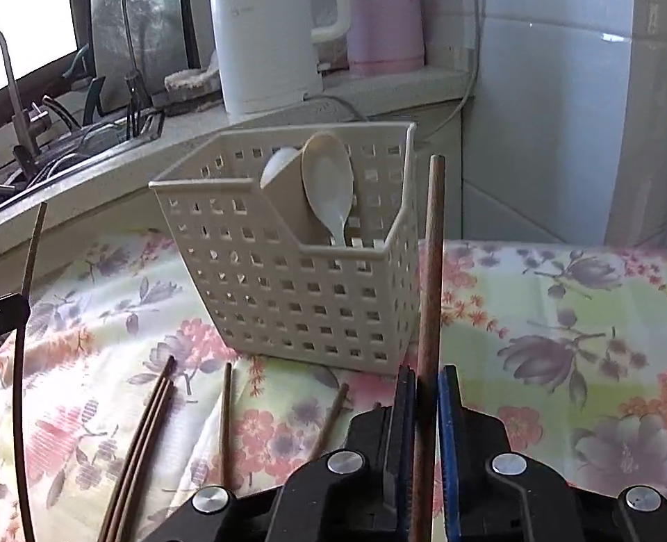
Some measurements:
distance from camera to the counter @ (x=665, y=373)? Answer: ~22.5 centimeters
What's the depth of pixel (x=285, y=502) in this frame? Answer: ~6.8 centimeters
Camera-to-pixel (x=285, y=323) range? Answer: ~28.1 centimeters
Who's closer to the camera, pixel (x=99, y=140) or pixel (x=192, y=287)? Answer: pixel (x=192, y=287)
